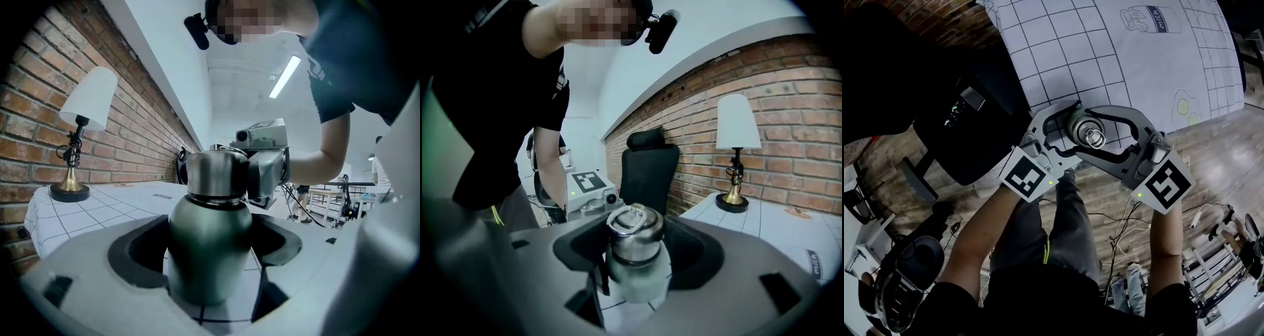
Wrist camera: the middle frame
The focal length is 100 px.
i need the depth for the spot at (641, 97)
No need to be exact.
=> 74 cm or so.
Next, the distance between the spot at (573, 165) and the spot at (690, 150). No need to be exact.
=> My estimate is 266 cm.
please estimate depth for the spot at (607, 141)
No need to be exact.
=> It's 233 cm away.
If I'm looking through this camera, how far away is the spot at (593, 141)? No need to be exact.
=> Looks like 251 cm.
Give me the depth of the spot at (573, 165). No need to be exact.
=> Maybe 235 cm.
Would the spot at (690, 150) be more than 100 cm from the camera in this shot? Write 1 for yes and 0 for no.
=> 0
